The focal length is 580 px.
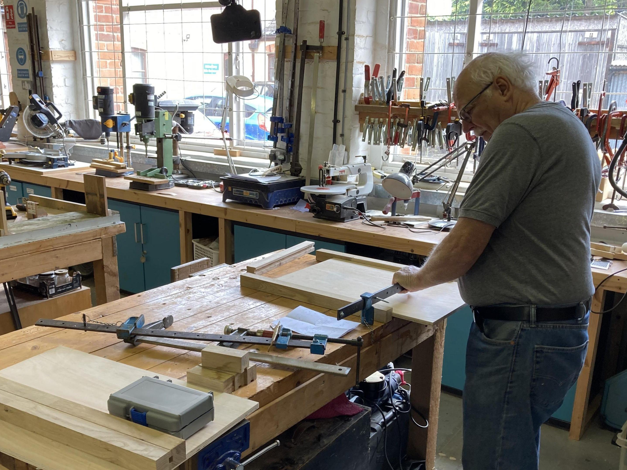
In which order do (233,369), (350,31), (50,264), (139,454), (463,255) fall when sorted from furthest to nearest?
(350,31), (50,264), (463,255), (233,369), (139,454)

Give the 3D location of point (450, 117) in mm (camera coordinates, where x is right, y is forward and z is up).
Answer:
(709, 3013, 607)

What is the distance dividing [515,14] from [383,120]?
35.4 inches

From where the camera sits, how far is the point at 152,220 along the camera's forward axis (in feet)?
12.0

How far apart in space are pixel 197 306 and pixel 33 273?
0.93m

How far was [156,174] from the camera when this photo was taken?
3.81 m

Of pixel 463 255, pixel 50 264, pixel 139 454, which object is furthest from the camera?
pixel 50 264

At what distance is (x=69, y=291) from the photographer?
2.84 m

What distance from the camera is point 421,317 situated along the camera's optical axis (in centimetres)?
159

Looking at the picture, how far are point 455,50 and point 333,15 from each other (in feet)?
2.43

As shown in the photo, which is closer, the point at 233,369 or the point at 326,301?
the point at 233,369

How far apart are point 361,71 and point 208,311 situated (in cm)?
227

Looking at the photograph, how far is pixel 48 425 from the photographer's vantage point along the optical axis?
3.39ft

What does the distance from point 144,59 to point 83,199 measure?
138 centimetres

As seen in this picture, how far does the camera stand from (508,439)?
1.59 m

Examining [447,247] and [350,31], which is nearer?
[447,247]

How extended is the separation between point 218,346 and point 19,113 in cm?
450

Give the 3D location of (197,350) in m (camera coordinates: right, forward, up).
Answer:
(-0.28, 1.37, -0.27)

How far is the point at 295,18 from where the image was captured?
3.51 meters

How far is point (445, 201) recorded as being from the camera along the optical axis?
10.1 ft

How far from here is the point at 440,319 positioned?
5.30 ft

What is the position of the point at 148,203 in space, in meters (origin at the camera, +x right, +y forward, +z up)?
(-1.04, 3.63, 0.20)

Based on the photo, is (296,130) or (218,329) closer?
(218,329)
